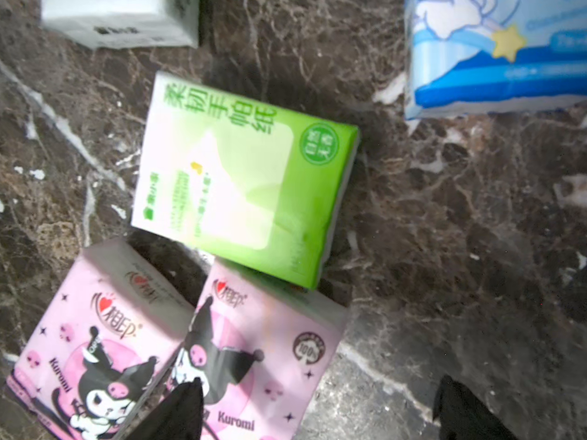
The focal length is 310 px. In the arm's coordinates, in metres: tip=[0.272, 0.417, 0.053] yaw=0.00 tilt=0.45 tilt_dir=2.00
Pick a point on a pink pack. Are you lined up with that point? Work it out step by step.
Pink pack: at (260, 363)
Going straight down, the gripper lands at: (323, 374)
Error right in the image ≈ -0.022 m
Error up in the image ≈ 0.002 m
Image right, in the arm's axes = (cos(yaw), sin(yaw)) = (cos(0.00), sin(0.00)) = (1.000, 0.000)
Image up, in the arm's axes = (-sin(yaw), cos(yaw)) = (0.000, 1.000)
Move = error right × image right + error up × image up = -0.022 × (1.000, 0.000) + 0.002 × (0.000, 1.000) = (-0.022, 0.002) m
Goal = tip + move = (0.272, 0.417) + (-0.022, 0.002) = (0.250, 0.419) m
Length of the move = √((-0.022)² + 0.002²) = 0.022 m
Lined up (within 0.02 m)? 0.022 ≥ 0.02, so no
